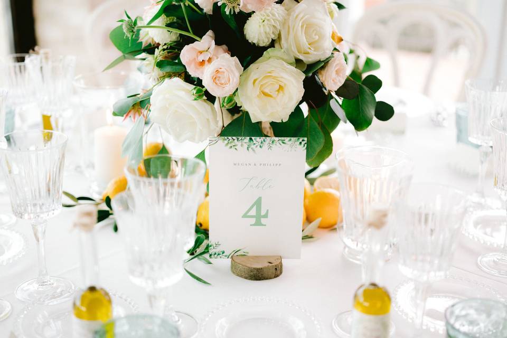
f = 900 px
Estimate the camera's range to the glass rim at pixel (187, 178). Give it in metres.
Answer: 1.05
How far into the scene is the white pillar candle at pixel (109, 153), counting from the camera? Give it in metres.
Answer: 1.50
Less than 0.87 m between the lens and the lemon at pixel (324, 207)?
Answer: no
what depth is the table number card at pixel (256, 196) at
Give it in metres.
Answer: 1.25
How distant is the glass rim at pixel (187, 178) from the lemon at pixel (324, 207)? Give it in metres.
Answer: 0.36
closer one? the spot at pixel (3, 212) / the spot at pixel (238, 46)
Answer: spot at pixel (238, 46)
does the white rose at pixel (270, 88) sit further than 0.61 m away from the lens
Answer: yes
